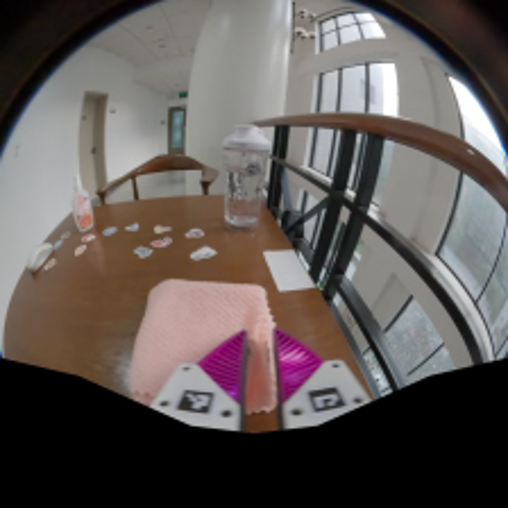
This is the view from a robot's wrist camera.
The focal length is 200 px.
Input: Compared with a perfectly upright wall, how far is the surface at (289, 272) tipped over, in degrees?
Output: 89 deg
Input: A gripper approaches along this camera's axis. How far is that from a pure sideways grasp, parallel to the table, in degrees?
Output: 35 deg
